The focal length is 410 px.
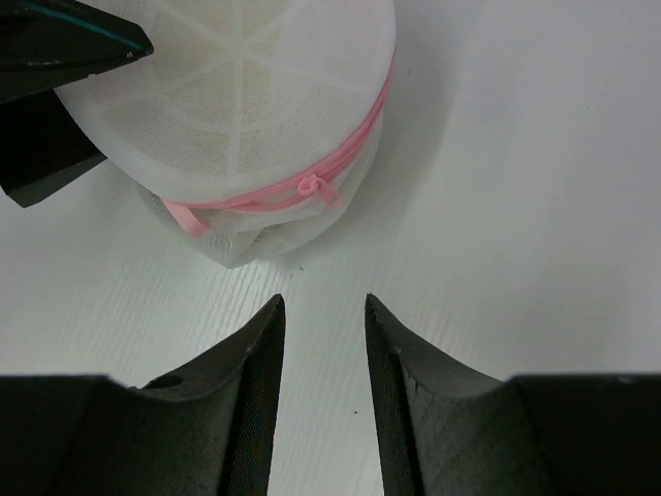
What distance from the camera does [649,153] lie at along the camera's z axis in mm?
242

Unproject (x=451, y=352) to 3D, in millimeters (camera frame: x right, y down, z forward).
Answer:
(76, 64, 250)

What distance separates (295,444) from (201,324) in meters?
0.100

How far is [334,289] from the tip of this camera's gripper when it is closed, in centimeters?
11.4

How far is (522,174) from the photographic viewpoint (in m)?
0.252

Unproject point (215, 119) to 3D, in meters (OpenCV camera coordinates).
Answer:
(-0.049, -0.057, 0.175)

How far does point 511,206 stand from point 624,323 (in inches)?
3.74

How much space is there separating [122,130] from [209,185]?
46mm

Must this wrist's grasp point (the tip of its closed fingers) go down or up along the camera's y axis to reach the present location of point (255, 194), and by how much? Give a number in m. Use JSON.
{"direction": "up", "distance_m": 0.044}

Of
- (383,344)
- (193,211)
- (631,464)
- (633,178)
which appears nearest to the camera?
(631,464)

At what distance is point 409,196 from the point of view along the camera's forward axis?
0.260 m

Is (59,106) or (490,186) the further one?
(490,186)

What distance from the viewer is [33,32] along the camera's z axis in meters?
0.137

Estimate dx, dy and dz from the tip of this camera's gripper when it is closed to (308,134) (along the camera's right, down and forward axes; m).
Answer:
(-0.007, -0.070, 0.024)

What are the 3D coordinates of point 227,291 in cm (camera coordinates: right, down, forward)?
(-6.8, 2.9, 27.3)

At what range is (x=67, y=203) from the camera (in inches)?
11.59

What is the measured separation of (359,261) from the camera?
26.2cm

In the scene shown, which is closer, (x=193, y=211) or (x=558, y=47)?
(x=193, y=211)

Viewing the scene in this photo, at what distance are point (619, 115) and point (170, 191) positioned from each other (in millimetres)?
264

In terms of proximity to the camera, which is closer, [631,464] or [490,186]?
[631,464]

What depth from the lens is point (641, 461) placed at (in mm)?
30

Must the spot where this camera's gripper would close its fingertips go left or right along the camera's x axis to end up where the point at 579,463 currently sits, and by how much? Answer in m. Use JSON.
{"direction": "right", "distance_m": 0.021}

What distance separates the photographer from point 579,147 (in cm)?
24.8

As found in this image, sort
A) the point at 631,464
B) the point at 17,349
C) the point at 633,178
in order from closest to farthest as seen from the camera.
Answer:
1. the point at 631,464
2. the point at 633,178
3. the point at 17,349

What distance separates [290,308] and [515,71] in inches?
8.30

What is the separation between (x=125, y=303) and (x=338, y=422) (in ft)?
0.550

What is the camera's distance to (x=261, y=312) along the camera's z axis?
0.422 feet
